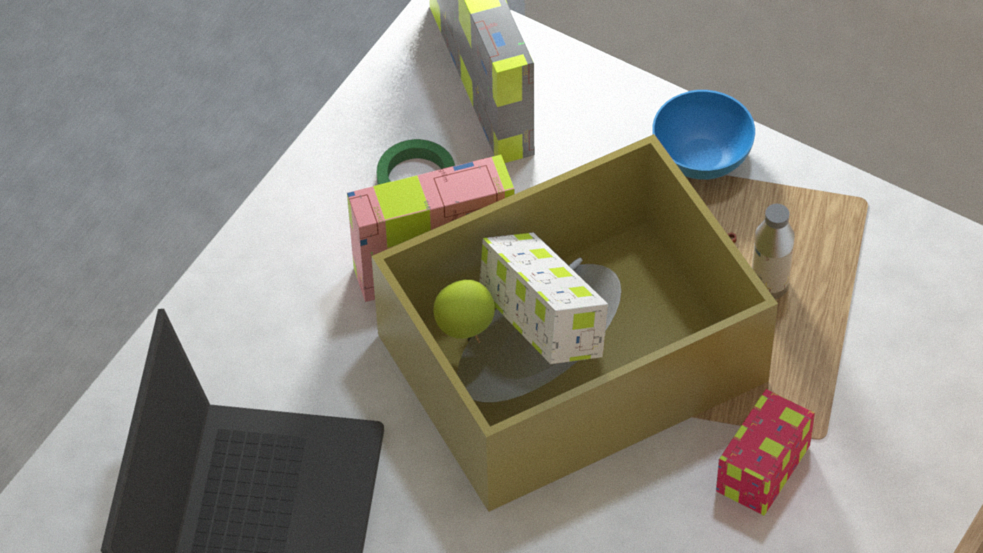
### For this image, is the bottle at <774, 250> less than 600 centimetres away from the camera?
yes

### Let me know the depth of the box at <764, 452>. No need to be exact. Say it as you would aloud.
three hundred forty-one centimetres

### Compute the depth of the bowl at <705, 132> in camera coordinates. No need to be exact. Say it as you would aloud.
three hundred seventy-nine centimetres

### Checking: how far is point <706, 496> from my camera right now? No need to be exact. Say it as you would aloud.
three hundred forty-seven centimetres

### What's the camera's distance to point <526, 156>? No need to be exact. Say it as you would aloud.
three hundred seventy-eight centimetres

### How far do you reckon the box at <764, 452> is from the bowl at <705, 132>? No need to be exact. Say it as you would aloud.
fifty-six centimetres

### In this photo, does point <607, 387> lie less than 200 centimetres from the point the shot was taken from?
no

